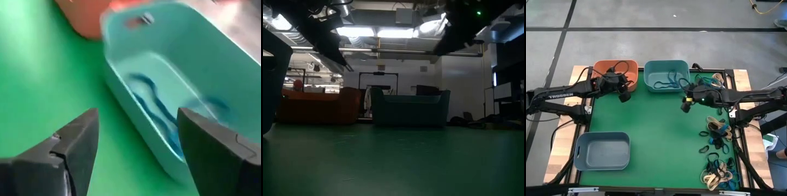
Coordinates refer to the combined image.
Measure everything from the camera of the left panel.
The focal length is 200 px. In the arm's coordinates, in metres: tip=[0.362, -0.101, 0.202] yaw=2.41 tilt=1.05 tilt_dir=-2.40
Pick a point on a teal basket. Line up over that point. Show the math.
Teal basket: pixel (212, 98)
Going straight down, the gripper lands at: (99, 195)
Gap right in the image ≈ 0.196 m
Gap up in the image ≈ 0.159 m
Image right, in the arm's axes = (cos(yaw), sin(yaw)) = (cos(2.41), sin(2.41)) = (-0.744, 0.668)
Image up, in the arm's axes = (-sin(yaw), cos(yaw)) = (-0.668, -0.744)
Move = gap right * image right + gap up * image up = 0.196 * (-0.744, 0.668) + 0.159 * (-0.668, -0.744) = (-0.252, 0.013) m
Goal = tip + move = (0.362, -0.101) + (-0.252, 0.013) = (0.110, -0.088) m
Distance to move = sqrt((-0.252)^2 + 0.013^2) = 0.252 m
Already lined up (within 0.02 m)? 0.252 >= 0.02, so no
